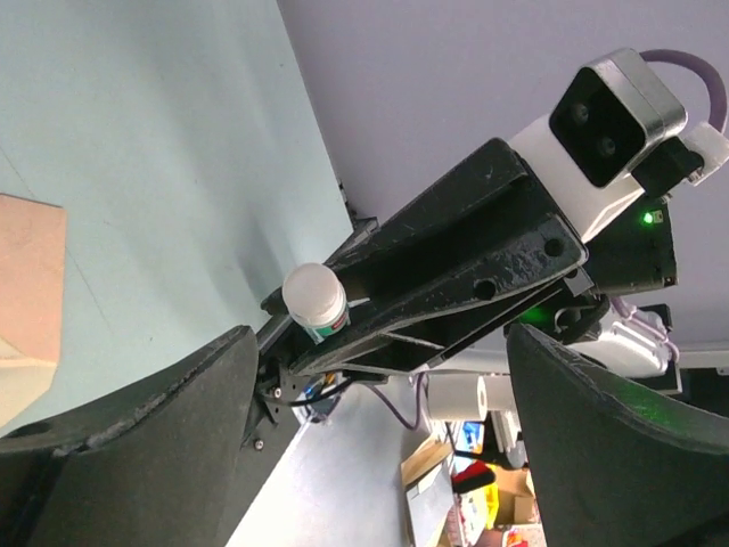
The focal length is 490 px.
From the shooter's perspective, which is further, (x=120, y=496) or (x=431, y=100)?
(x=431, y=100)

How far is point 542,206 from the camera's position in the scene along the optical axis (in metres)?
0.207

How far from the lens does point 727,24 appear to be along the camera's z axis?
1.796ft

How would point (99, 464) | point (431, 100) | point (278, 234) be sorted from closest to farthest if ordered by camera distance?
1. point (99, 464)
2. point (278, 234)
3. point (431, 100)

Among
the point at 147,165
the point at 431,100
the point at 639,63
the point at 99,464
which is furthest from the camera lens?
the point at 431,100

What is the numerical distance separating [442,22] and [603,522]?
2.308 feet

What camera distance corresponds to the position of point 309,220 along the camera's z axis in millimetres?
669

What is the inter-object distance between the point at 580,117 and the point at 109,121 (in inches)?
14.69

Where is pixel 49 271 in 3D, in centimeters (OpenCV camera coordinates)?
(-22.3, -0.1, 35.5)

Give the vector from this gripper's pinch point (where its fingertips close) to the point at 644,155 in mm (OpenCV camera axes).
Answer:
(105, -66, 38)

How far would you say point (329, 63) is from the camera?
749 millimetres

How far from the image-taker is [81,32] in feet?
1.308

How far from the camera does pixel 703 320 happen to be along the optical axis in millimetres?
728

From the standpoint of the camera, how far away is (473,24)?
0.653 m

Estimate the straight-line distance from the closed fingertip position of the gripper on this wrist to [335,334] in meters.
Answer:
0.034

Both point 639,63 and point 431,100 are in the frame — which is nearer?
point 639,63

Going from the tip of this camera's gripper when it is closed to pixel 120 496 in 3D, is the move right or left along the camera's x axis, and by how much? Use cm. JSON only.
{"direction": "left", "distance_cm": 4.2}

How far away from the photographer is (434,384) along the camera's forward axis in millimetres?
950

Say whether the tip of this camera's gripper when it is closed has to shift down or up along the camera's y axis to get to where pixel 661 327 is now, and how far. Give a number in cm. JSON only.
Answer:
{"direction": "down", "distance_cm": 3.6}

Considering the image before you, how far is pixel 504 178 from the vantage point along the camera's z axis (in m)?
0.204

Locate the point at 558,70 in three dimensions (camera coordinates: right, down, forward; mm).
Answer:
(259, -271, 639)

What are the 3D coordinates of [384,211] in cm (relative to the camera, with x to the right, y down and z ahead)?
(3.5, -10.6, 84.1)

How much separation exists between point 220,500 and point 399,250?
4.81 inches

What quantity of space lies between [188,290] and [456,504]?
815mm

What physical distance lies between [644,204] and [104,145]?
396 millimetres

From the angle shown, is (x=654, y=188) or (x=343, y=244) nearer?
(x=654, y=188)

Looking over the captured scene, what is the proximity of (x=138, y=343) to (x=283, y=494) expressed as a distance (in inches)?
9.90
